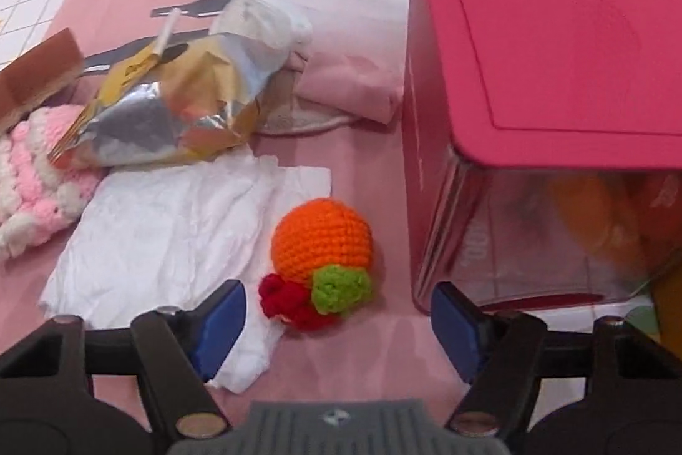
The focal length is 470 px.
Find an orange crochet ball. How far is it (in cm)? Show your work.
Position in the image: (321, 233)
Edges: (271, 255), (368, 226)
Size in pixels = √((368 - 271)² + (255 - 226)²) = 101 px
Actual size ≈ 4.0 cm
Distance = focal length · actual size / size in pixels = 470 · 4.0 / 101 = 18.6 cm
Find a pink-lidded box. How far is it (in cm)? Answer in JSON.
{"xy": [588, 127], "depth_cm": 10.6}
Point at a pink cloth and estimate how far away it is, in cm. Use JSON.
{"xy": [386, 352], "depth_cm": 19.1}
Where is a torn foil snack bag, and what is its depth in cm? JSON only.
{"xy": [192, 107], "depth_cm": 21.1}
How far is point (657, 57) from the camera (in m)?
0.12
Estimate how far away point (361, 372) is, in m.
0.19
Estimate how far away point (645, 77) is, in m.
0.12
